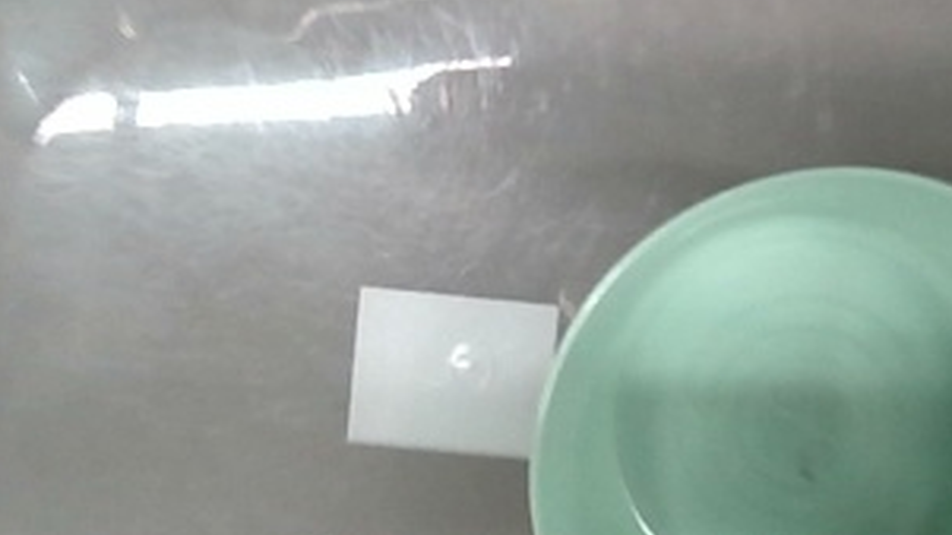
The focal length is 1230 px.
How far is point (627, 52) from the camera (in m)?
0.272
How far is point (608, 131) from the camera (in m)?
0.274
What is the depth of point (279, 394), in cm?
27.6
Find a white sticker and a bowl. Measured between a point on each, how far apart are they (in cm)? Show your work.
White sticker: at (450, 368), depth ~ 27.7 cm
Bowl: at (849, 463), depth ~ 28.2 cm
Difference in the image plane ~ 9.4 cm
Depth difference = 28.2 - 27.7 = 0.5 cm
Straight-line distance = sqrt(difference in the image plane**2 + depth difference**2) = sqrt(9.4**2 + 0.5**2) = 9.4 cm
